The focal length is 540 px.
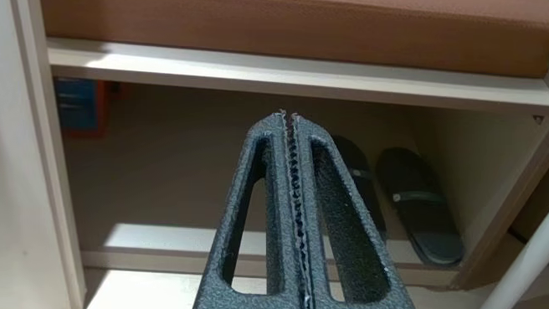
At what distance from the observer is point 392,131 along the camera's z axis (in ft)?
3.966

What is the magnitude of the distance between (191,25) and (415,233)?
21.60 inches

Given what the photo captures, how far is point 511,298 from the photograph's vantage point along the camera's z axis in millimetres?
895

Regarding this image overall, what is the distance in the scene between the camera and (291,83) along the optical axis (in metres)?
0.691

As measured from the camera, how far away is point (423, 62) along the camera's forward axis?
29.40 inches

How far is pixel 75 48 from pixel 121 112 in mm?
472

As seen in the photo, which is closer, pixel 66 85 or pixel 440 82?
pixel 440 82

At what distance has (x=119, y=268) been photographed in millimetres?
940

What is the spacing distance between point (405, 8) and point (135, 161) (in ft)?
1.951

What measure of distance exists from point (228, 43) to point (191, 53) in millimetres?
51

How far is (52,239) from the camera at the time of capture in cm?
72.8

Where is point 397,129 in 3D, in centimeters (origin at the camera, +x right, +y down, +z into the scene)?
(26.7, -5.5, 121.7)

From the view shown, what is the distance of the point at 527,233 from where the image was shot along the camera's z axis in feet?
3.486

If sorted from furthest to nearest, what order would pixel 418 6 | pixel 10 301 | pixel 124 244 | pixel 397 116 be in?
pixel 397 116, pixel 124 244, pixel 10 301, pixel 418 6

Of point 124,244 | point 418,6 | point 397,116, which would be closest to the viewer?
point 418,6

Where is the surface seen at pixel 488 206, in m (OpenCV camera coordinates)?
(0.341, 0.084, 0.897)

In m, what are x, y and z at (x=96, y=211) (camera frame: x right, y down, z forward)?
(-0.320, 0.102, 0.952)

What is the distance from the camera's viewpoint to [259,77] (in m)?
0.692

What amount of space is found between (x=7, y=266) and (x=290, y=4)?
1.775ft

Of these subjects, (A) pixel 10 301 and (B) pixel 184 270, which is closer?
(A) pixel 10 301

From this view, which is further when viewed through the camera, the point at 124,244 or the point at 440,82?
the point at 124,244

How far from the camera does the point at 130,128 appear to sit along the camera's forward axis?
1111 millimetres

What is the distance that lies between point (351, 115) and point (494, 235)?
0.423 metres
